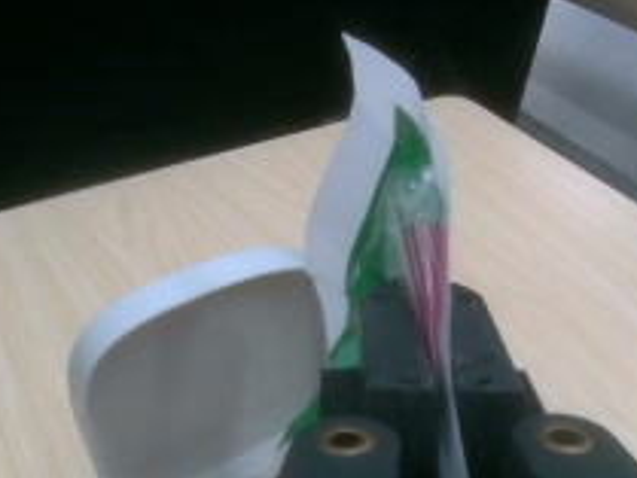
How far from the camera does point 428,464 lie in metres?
0.077

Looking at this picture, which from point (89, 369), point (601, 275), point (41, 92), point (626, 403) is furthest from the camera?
point (41, 92)

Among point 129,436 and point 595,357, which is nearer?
point 129,436

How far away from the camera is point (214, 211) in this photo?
0.478 m

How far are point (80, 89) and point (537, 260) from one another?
680 millimetres

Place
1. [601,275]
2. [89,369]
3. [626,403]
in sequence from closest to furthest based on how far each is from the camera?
1. [89,369]
2. [626,403]
3. [601,275]

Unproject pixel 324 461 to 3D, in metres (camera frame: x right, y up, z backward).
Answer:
(0.001, -0.022, -0.065)

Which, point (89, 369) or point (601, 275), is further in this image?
point (601, 275)

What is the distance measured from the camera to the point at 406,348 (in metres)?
0.087

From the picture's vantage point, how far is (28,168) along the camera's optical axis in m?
0.925

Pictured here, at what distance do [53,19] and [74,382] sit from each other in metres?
0.795

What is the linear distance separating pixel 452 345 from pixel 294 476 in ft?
0.106

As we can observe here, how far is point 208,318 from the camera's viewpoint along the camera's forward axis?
6.23 inches

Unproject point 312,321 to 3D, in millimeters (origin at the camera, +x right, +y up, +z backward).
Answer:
(-2, -23, -183)

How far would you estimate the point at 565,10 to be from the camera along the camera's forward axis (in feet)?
8.935

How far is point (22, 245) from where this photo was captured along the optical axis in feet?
1.448

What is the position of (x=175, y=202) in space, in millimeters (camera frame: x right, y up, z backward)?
(-102, 25, -485)

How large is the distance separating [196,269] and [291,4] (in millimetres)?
927

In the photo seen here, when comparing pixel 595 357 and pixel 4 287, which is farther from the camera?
pixel 4 287

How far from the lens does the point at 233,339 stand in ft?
0.551

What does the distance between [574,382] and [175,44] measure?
0.758 meters

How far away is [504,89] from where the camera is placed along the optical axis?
4.521 feet

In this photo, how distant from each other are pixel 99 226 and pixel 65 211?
32 millimetres
